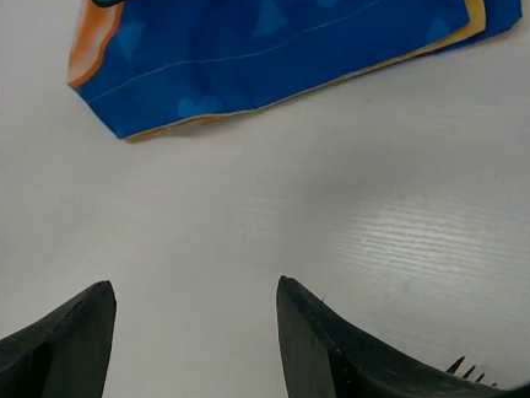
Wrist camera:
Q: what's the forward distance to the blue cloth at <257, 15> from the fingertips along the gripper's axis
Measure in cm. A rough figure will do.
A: That'd be 28cm.
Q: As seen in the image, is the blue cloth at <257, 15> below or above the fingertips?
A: In the image, the blue cloth at <257, 15> is above the fingertips.
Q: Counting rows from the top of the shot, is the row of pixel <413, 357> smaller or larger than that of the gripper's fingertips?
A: The row number is larger for pixel <413, 357>.
